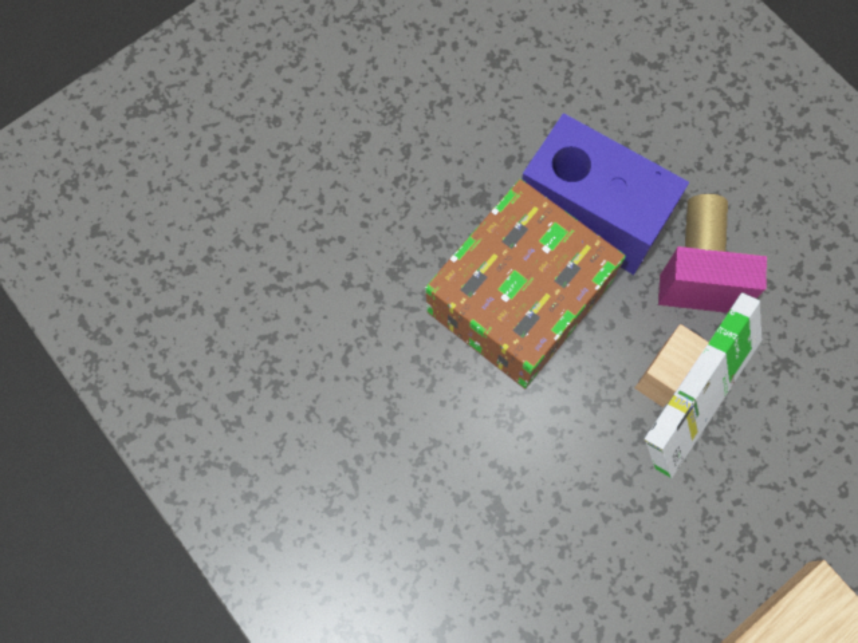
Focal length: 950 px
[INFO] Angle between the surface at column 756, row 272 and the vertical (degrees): 90 deg
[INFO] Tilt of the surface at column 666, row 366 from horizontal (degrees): 0 deg
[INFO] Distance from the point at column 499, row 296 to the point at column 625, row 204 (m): 0.140 m
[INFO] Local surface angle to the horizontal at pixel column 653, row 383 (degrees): 89 deg
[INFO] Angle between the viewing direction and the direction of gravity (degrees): 17 deg
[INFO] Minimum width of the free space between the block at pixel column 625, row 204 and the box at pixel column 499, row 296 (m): 0.005 m
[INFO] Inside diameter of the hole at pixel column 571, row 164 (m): 0.035 m
